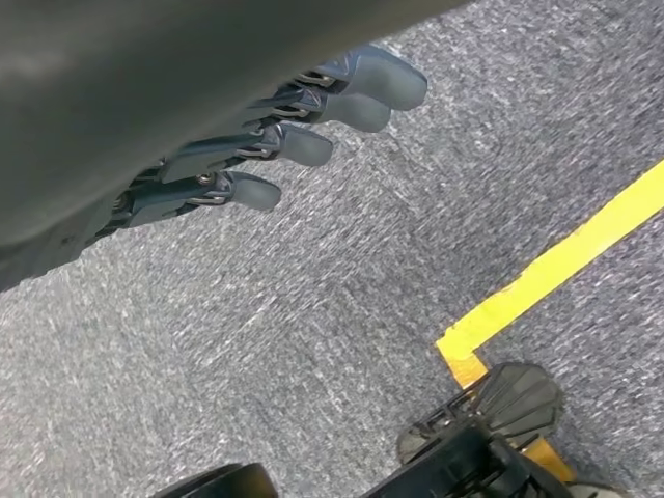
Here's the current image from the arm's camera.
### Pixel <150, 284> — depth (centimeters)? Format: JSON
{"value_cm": 67.5}

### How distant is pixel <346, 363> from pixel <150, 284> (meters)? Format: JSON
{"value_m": 0.328}

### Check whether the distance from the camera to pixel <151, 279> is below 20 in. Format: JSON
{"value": false}

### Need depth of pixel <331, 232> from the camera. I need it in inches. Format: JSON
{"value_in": 23.0}

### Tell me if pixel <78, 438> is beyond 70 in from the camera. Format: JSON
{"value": false}

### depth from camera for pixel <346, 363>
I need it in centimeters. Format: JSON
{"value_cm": 55.6}

